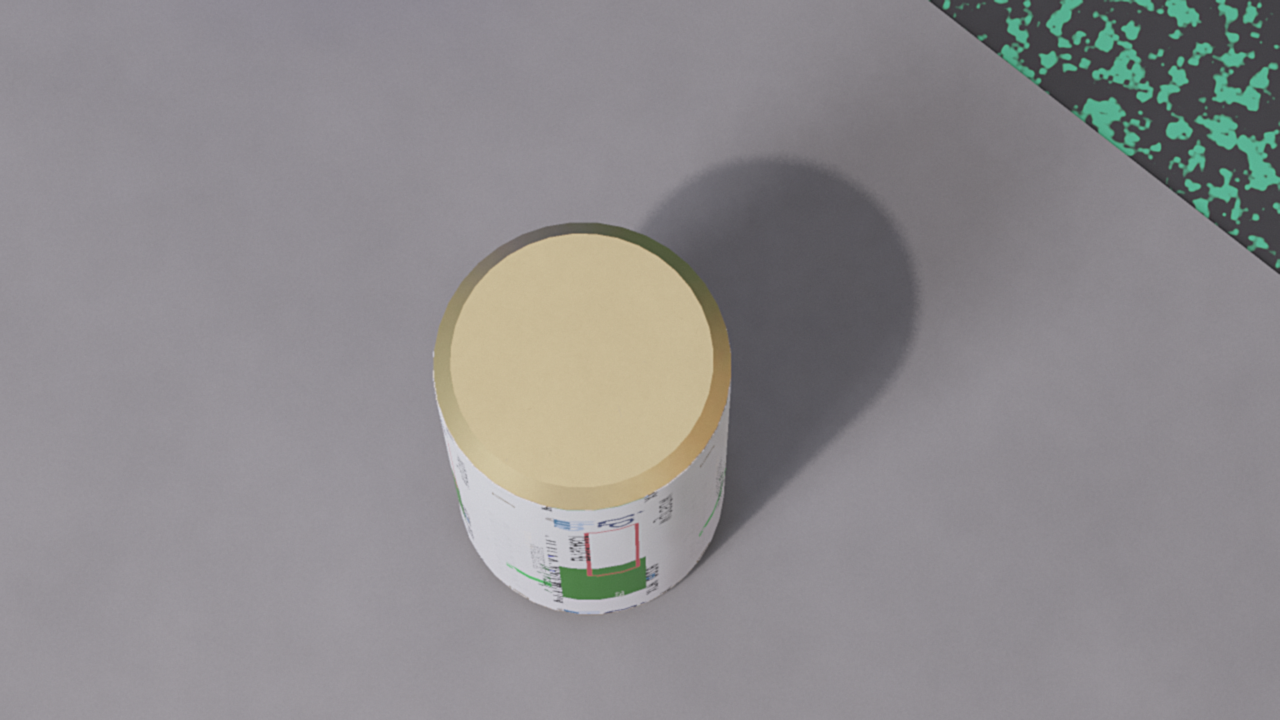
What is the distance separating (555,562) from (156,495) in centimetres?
12.2

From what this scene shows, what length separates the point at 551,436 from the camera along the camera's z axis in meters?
0.856

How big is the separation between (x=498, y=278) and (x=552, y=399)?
0.099ft

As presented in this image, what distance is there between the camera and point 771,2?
1013mm

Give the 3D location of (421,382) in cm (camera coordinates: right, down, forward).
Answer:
(-5.5, 0.6, 98.6)

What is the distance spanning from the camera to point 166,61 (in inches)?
39.73

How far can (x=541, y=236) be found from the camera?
87.0 centimetres

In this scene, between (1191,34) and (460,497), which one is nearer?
(460,497)

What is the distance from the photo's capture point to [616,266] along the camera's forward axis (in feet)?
2.843

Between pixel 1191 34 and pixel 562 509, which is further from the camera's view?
pixel 1191 34

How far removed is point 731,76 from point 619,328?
161mm

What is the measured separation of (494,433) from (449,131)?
0.545 ft

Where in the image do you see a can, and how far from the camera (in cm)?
(585, 414), 85.8 cm

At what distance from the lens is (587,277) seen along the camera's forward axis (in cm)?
86.6

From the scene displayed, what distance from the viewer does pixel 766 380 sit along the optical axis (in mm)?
986

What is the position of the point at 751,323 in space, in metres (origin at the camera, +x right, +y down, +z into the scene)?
(0.028, -0.009, 0.990)

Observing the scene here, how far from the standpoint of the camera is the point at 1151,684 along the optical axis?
965 millimetres

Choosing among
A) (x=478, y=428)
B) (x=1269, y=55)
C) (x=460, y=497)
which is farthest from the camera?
(x=1269, y=55)
